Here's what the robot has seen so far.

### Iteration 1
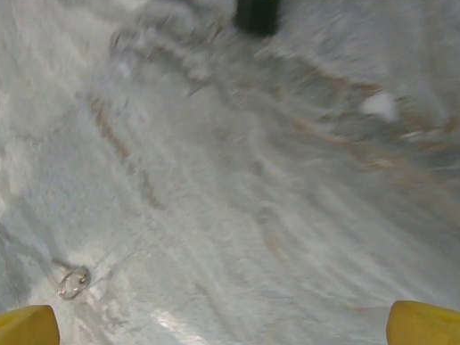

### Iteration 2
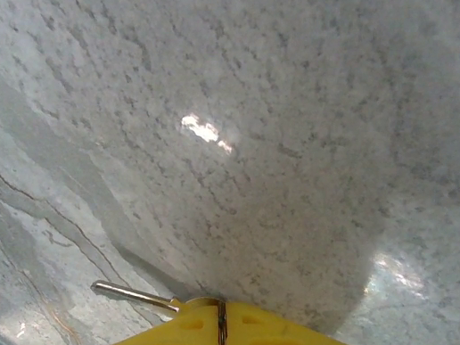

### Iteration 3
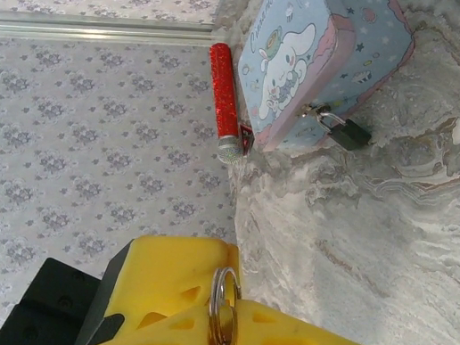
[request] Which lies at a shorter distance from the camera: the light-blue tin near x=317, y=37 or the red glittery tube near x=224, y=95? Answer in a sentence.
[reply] Comparing the light-blue tin near x=317, y=37 and the red glittery tube near x=224, y=95, the smaller distance from the camera belongs to the light-blue tin.
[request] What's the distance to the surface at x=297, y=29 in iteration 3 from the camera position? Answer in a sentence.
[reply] The surface at x=297, y=29 in iteration 3 is at a depth of 310 mm.
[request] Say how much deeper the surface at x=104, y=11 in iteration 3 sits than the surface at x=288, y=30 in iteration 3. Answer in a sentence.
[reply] How much farther the surface at x=104, y=11 in iteration 3 is than the surface at x=288, y=30 in iteration 3 from the camera: 424 mm.
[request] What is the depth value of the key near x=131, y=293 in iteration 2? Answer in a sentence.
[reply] Along the camera's viewing axis, the key near x=131, y=293 in iteration 2 is 102 mm out.
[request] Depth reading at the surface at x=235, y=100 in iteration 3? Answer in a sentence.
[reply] The surface at x=235, y=100 in iteration 3 sits 661 mm from the camera.
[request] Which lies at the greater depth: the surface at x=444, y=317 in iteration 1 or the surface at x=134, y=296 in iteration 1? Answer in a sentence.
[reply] Between the surface at x=134, y=296 in iteration 1 and the surface at x=444, y=317 in iteration 1, the one that lies farther from the camera is the surface at x=134, y=296 in iteration 1.
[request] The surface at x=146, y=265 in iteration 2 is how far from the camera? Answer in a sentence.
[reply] The scene depth at the surface at x=146, y=265 in iteration 2 is 95 mm.
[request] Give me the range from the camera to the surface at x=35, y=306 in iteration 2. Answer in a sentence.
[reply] The distance between the lens and the surface at x=35, y=306 in iteration 2 is 119 mm.
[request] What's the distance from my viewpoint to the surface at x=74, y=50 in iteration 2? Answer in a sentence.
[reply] The surface at x=74, y=50 in iteration 2 sits 76 mm from the camera.
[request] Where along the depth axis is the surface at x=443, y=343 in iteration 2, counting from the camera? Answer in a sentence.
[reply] The scene depth at the surface at x=443, y=343 in iteration 2 is 79 mm.
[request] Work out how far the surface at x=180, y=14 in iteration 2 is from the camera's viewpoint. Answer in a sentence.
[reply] Along the camera's viewing axis, the surface at x=180, y=14 in iteration 2 is 67 mm out.
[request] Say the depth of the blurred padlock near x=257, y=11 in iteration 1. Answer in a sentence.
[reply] The range from the camera to the blurred padlock near x=257, y=11 in iteration 1 is 244 mm.
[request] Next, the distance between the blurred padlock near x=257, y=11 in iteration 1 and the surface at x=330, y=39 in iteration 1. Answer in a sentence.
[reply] Taking depth into account, the blurred padlock near x=257, y=11 in iteration 1 and the surface at x=330, y=39 in iteration 1 are 54 mm apart.
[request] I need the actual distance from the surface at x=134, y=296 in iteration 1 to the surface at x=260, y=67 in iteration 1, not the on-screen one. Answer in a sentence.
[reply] In the real scene, the surface at x=134, y=296 in iteration 1 and the surface at x=260, y=67 in iteration 1 are separated by 190 mm, point to point.
